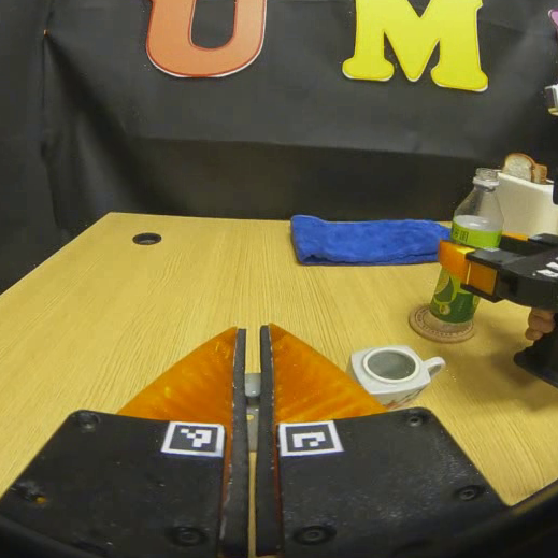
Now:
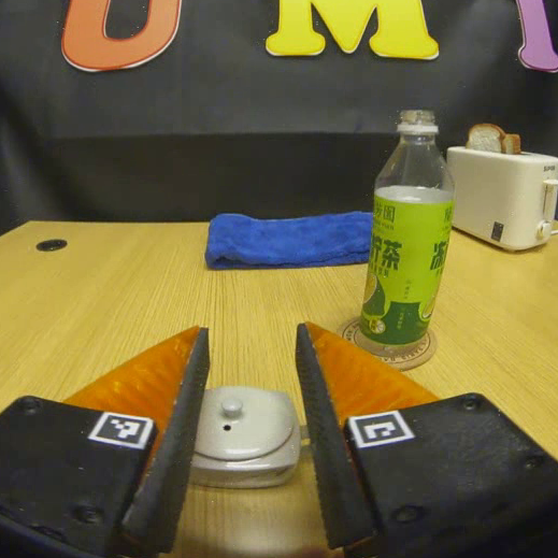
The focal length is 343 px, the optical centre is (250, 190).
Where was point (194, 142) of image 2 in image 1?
[275, 151]
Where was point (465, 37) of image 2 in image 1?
[510, 72]
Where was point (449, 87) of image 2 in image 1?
[493, 117]
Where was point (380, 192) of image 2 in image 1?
[457, 219]
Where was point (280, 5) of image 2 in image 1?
[356, 32]
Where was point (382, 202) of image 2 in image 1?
[458, 227]
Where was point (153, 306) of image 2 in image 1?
[267, 295]
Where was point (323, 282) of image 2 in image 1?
[390, 278]
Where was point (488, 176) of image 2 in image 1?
[519, 201]
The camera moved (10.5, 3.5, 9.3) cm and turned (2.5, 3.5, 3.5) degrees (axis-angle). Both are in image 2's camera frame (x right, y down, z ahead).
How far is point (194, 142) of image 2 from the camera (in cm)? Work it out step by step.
In image 1: (275, 151)
Lens distortion: too large to triangulate
Depth by eye ≈ 60.0 cm
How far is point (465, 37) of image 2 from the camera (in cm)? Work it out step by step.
In image 1: (510, 72)
Lens distortion: too large to triangulate
Depth by eye ≈ 51.5 cm
